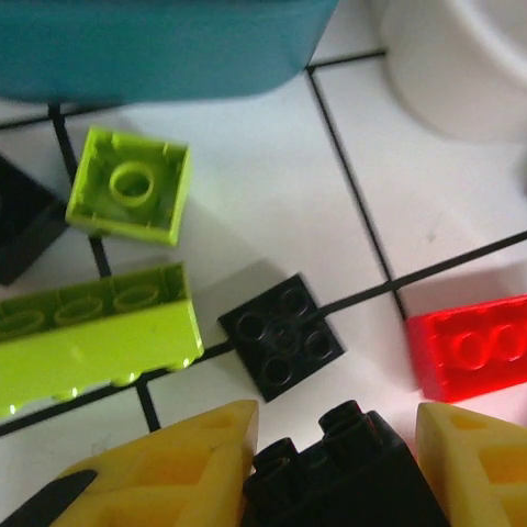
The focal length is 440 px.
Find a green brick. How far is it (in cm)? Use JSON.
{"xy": [131, 181], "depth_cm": 14.1}
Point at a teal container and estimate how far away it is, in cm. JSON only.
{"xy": [46, 49], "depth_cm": 11.5}
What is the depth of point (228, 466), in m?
0.066
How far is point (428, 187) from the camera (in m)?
0.188
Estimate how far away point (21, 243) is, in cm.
12.8
